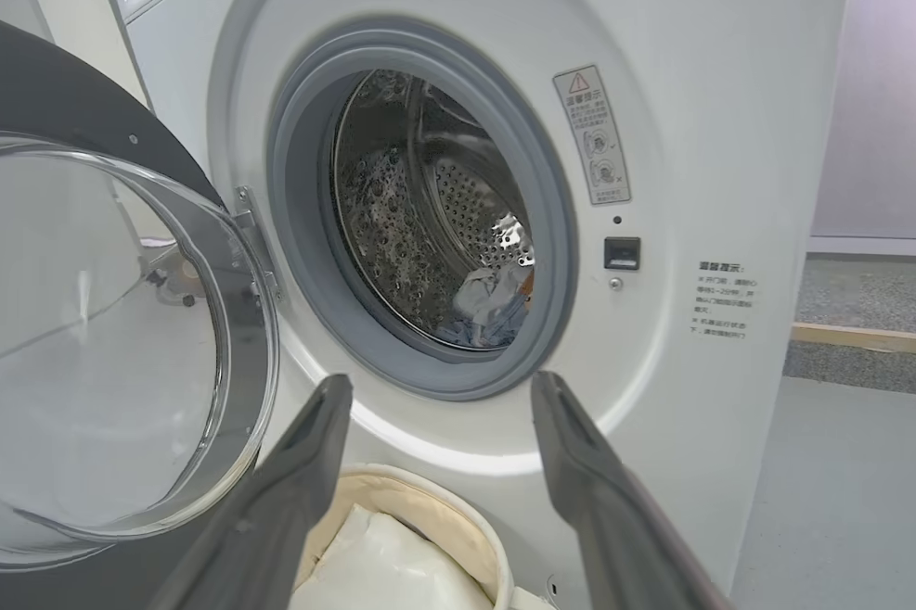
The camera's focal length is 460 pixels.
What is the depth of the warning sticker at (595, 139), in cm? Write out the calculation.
True span: about 7.6 cm
Edges: (575, 71), (615, 202)
Span in pixels = sqrt((615 - 575)^2 + (202 - 71)^2) = 137 px
Distance = focal length * true span / span in pixels = 460 * 7.6 / 137 = 25.5 cm
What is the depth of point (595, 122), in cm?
25.5
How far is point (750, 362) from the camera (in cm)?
25.4
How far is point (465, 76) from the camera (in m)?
0.286
